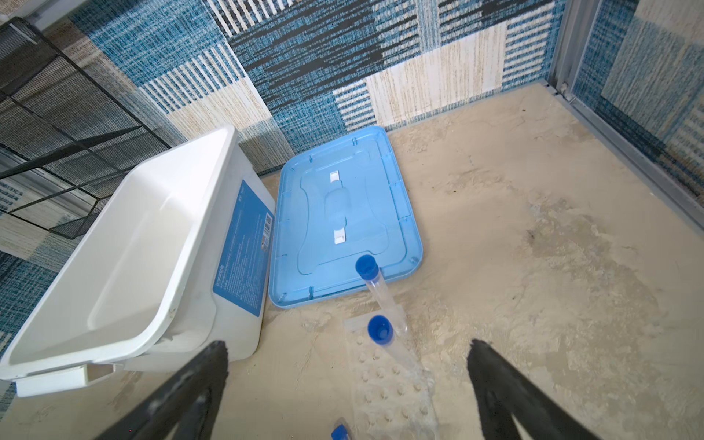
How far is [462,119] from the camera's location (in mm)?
476

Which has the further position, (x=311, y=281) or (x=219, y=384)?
(x=311, y=281)

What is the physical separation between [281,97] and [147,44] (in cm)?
23.5

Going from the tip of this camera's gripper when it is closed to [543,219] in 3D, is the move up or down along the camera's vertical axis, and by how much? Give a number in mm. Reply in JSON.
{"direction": "up", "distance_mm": 48}

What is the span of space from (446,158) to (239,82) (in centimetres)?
41.8

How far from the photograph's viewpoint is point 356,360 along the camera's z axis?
307 millimetres

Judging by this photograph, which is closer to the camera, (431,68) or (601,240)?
(601,240)

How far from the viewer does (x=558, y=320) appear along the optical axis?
0.26 metres

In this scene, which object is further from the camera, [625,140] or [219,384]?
[625,140]

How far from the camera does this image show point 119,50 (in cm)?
44.0

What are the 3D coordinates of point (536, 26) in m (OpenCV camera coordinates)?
(0.325, -0.308, 0.428)

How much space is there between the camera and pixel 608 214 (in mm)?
300

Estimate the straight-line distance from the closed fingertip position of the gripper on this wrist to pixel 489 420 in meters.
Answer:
0.05

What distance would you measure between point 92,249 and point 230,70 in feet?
1.18

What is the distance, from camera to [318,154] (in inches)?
22.10

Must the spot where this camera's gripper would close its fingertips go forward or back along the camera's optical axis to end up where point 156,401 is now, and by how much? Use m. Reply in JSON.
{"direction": "back", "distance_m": 0.029}

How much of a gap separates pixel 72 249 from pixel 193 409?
0.92 metres

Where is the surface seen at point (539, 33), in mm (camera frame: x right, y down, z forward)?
(338, -302, 436)

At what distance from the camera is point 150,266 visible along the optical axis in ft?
1.40

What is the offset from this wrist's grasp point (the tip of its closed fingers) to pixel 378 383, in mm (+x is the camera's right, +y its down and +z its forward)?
(36, 129, 191)

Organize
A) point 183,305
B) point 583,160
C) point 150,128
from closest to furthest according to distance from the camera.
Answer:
point 183,305, point 583,160, point 150,128

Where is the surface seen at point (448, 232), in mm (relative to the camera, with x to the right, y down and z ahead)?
(145, 21, 359)

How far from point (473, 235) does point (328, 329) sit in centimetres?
23.3

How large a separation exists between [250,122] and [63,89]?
347 mm

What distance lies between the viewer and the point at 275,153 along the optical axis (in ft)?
1.99

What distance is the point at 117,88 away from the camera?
486 millimetres

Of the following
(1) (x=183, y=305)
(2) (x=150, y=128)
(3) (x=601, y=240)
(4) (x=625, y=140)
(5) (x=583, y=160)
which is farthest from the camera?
(2) (x=150, y=128)
